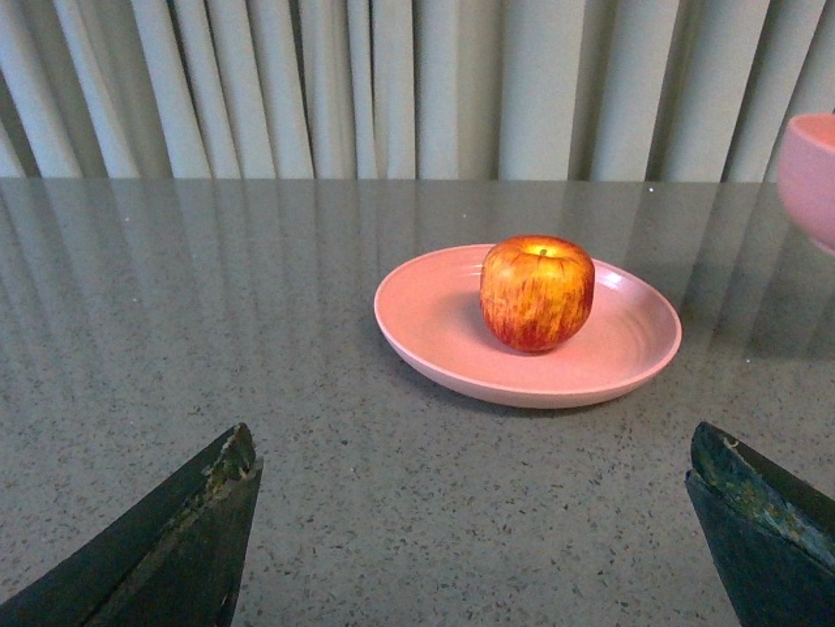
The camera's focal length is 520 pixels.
Quick check: the apple near (536, 291) wider than 4 cm? Reply YES or NO.
Answer: YES.
Range to the apple near (536, 291)? Roughly is fine.
Answer: Relative to the camera, the apple near (536, 291) sits at a depth of 29 cm.
